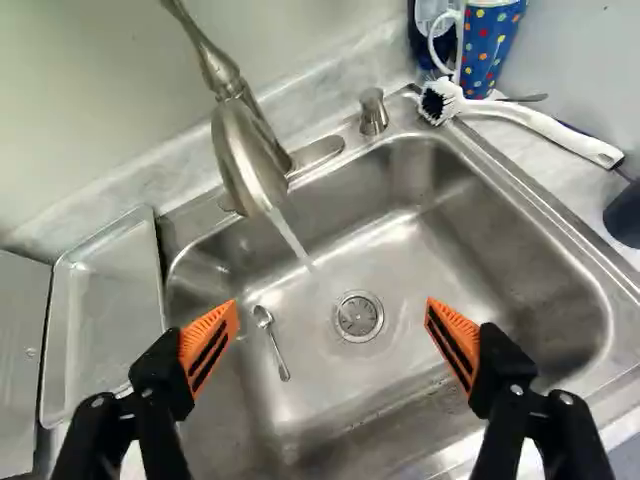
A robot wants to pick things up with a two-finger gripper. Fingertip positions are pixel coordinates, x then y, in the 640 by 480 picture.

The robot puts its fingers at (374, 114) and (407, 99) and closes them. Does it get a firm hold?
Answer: No

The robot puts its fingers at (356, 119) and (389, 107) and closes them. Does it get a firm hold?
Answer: Yes

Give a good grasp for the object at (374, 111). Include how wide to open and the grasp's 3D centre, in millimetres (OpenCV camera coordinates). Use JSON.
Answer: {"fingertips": [[355, 115], [391, 108]], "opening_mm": 62, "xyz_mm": [77, -244, 421]}

